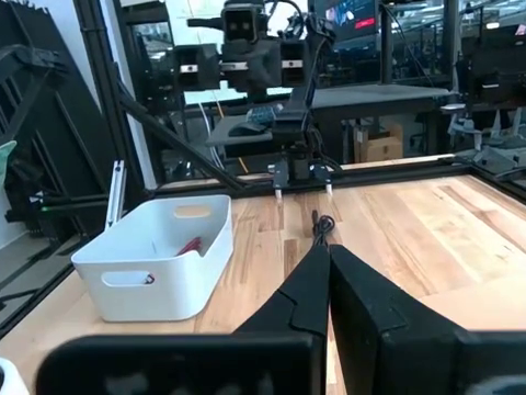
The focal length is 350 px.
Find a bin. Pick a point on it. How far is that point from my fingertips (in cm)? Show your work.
Where the fingertips would meet: pixel (331, 257), depth ≈ 10.9 cm
Bin: pixel (159, 273), depth ≈ 37.2 cm
Ahead = object depth − fingertip depth = 37.2 − 10.9 = 26.3 cm
Right of the fingertips ≈ -15.6 cm
Down from the fingertips ≈ 6.2 cm
Distance = √(ahead² + right² + down²) = √(26.3² + (-15.6)² + 6.2²) = 31.2 cm
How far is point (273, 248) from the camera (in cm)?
53.5
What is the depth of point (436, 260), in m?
0.462
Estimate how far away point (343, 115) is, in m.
1.115
